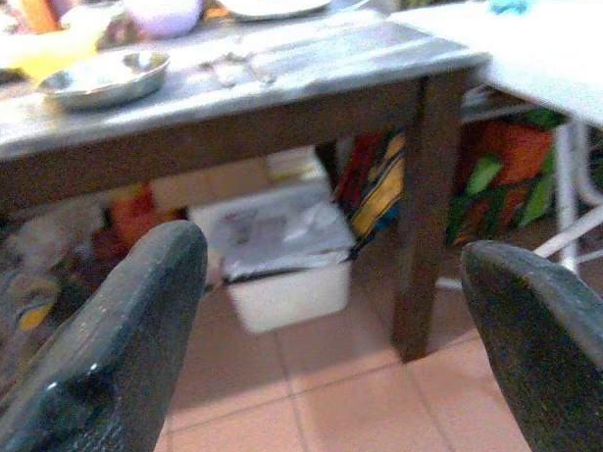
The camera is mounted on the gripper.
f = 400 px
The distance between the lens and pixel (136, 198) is 40.6 inches.
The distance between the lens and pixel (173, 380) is 3.2 inches.
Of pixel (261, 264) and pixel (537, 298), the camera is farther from pixel (261, 264).
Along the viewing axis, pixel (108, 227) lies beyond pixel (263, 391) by 6.4 inches.
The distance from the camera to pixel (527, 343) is 2.9 inches.
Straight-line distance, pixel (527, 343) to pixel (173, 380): 2.7 inches.
